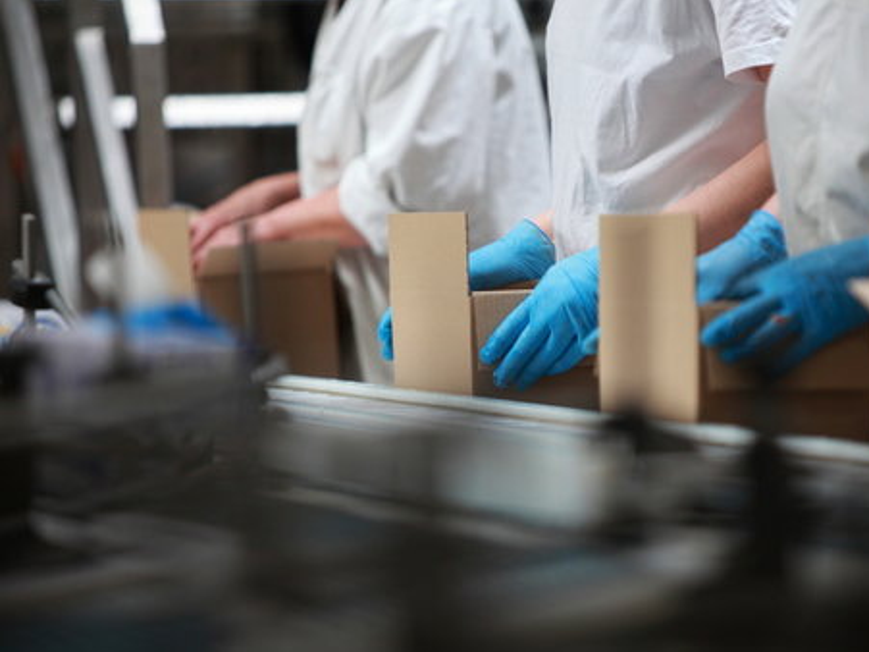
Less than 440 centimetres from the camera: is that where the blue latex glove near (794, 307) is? Yes
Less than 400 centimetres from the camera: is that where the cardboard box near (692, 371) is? Yes
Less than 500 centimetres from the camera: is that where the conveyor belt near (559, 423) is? Yes
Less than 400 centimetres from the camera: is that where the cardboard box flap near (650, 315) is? Yes
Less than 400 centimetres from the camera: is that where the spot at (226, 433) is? Yes
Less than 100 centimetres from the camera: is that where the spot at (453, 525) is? No
